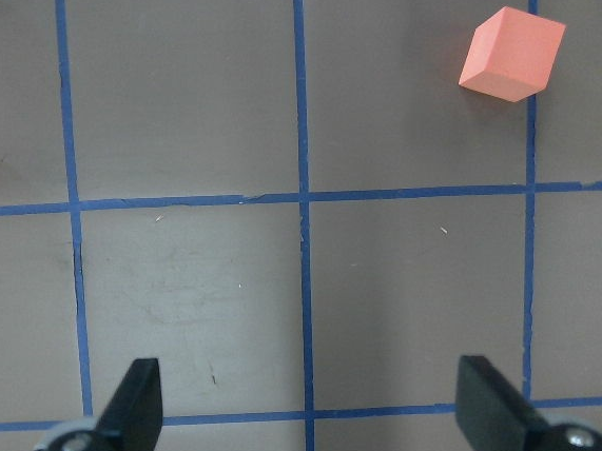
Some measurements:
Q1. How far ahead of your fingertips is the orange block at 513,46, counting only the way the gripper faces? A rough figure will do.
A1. ~34 centimeters

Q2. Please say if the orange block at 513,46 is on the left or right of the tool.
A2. right

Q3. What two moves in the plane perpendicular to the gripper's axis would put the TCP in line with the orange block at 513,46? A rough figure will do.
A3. 20 centimeters to the right; 16 centimeters up

